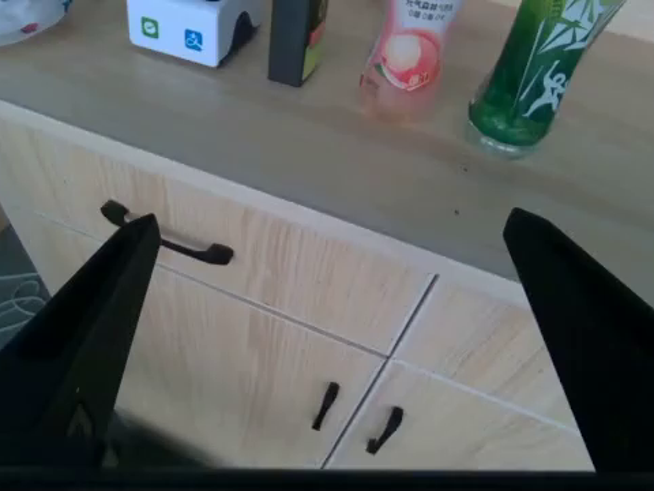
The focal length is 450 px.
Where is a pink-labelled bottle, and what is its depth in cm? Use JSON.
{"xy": [399, 82], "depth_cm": 36.1}
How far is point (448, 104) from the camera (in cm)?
42.1
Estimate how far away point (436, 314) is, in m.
0.350
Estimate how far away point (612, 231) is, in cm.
35.7
